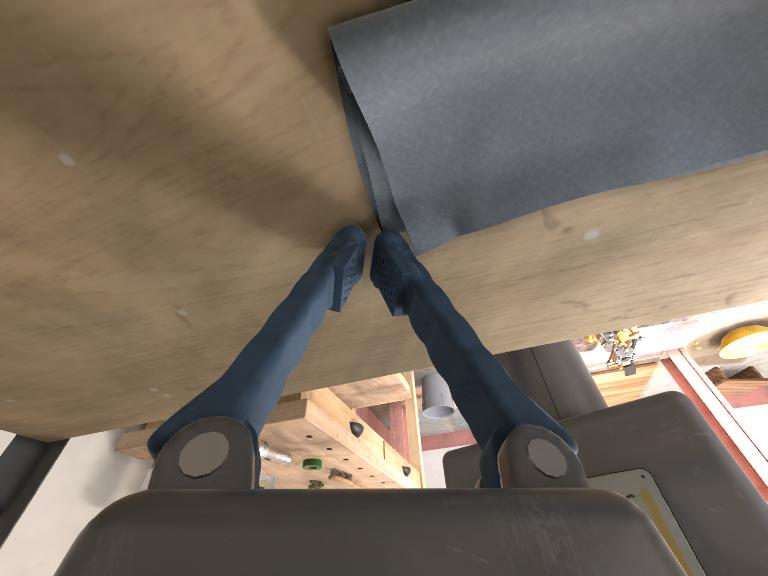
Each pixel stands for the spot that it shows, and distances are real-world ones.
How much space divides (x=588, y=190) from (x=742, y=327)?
9.816 ft

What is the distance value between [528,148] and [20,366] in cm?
42.1

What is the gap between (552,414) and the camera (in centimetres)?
42.5

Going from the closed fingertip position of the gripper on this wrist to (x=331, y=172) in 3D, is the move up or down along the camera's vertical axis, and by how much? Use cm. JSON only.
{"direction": "up", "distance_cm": 3.6}

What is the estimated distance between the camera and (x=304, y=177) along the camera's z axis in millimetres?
151

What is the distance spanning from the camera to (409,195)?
0.510 ft

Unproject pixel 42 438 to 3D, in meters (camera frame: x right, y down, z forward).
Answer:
(-0.430, 0.190, 0.390)

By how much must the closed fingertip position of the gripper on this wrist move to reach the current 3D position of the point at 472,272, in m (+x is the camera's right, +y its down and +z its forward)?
(0.067, 0.010, 0.026)

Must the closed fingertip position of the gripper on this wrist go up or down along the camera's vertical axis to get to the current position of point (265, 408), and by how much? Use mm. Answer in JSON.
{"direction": "down", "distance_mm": 55}

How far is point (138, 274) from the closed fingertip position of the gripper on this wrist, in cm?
14.7

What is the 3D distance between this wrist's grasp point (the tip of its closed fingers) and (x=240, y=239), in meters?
0.073

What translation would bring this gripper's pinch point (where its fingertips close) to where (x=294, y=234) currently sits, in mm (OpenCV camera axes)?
(-42, -10, 0)

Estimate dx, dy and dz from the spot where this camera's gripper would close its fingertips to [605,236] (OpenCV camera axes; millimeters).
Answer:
(140, -10, 8)

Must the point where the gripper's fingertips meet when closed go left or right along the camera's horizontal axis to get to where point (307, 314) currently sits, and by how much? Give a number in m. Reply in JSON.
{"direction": "left", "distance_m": 0.018}

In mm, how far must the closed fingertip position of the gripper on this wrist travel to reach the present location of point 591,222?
128

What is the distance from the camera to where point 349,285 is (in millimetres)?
150

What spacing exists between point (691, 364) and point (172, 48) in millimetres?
3077

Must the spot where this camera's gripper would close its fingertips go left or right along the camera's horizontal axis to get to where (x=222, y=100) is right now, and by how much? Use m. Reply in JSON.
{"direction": "left", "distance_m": 0.057}

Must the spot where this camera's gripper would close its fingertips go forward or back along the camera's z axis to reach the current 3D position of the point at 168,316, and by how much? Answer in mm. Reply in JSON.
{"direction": "forward", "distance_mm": 49}

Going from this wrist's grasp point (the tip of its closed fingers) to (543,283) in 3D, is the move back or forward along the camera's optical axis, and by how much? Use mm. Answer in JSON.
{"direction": "forward", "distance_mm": 36}
